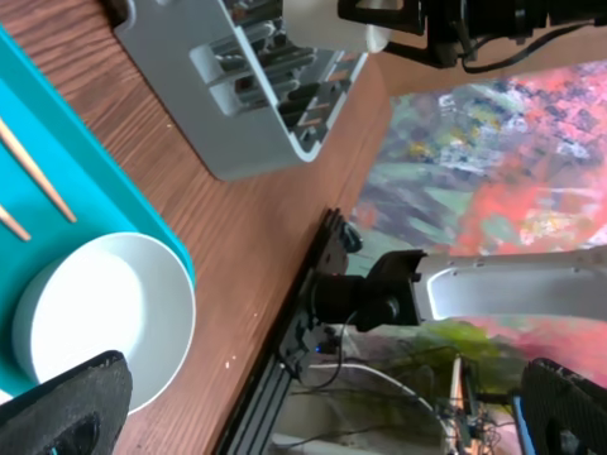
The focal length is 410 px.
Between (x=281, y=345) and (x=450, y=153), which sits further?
(x=450, y=153)

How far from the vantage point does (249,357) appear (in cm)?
46.0

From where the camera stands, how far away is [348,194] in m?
0.694

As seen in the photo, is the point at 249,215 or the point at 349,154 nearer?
the point at 249,215

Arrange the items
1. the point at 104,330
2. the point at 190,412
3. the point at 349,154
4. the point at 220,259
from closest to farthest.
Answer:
1. the point at 104,330
2. the point at 190,412
3. the point at 220,259
4. the point at 349,154

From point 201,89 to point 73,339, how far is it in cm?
21.5

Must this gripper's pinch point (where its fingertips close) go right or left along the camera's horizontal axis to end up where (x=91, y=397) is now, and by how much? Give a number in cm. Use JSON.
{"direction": "left", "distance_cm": 4.6}

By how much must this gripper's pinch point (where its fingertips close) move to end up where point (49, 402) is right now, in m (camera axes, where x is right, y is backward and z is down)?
(-0.047, 0.024, -0.004)

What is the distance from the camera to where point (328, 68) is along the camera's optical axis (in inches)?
20.13

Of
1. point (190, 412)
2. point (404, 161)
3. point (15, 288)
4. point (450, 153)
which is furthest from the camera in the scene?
point (404, 161)

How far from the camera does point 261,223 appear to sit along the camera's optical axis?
0.489 m

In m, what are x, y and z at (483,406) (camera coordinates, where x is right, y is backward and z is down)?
(0.591, -1.303, 0.586)

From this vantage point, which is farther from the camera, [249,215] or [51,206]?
[249,215]

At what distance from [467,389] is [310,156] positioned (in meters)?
1.210

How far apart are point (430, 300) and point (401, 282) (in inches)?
1.35

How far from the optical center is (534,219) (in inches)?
38.18

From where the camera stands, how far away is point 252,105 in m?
0.353

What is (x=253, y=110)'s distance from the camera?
0.350 metres

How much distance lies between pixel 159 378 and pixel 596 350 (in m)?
1.328

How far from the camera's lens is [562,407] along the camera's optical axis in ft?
0.252

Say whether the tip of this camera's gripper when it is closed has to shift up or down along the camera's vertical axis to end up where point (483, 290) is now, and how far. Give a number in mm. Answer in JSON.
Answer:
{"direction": "down", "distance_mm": 27}

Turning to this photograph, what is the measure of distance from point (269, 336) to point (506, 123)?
26.96 inches

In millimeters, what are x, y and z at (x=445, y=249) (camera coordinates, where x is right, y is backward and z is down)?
(399, -1126, 62)

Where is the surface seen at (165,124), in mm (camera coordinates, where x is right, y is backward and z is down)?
(-124, -376, -93)

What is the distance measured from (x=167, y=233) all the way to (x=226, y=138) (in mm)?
102

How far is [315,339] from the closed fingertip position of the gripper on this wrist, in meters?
0.442

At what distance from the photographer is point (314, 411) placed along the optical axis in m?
1.562
